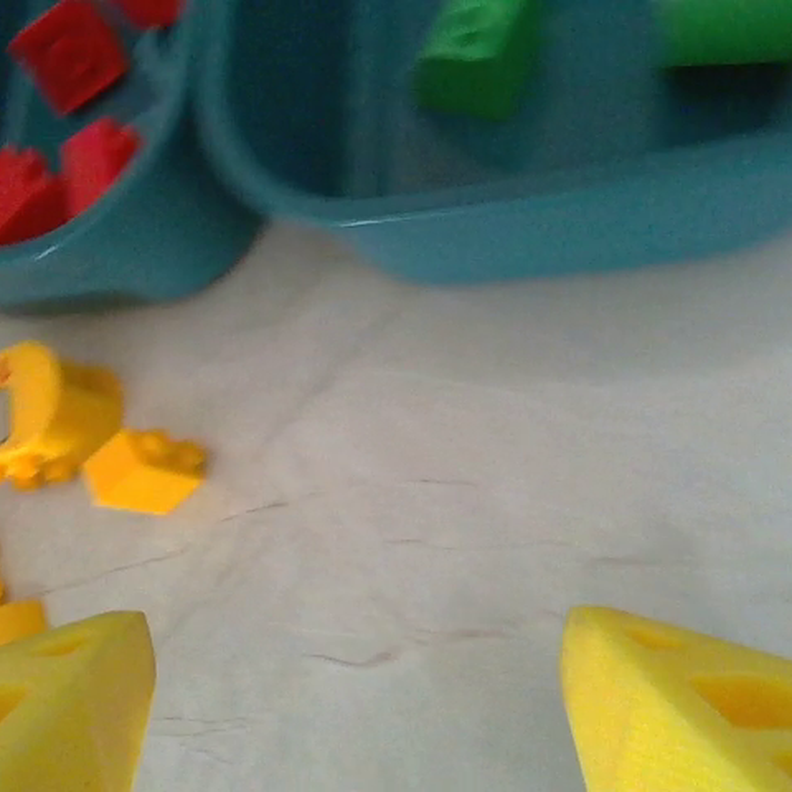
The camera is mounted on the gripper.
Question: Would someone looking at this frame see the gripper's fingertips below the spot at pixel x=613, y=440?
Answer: yes

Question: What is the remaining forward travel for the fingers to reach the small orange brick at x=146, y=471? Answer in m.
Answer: 0.090m

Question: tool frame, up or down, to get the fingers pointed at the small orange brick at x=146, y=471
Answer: down

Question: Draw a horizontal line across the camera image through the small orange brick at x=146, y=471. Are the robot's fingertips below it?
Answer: yes

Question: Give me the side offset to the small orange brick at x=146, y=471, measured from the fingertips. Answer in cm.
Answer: left: 5.9cm

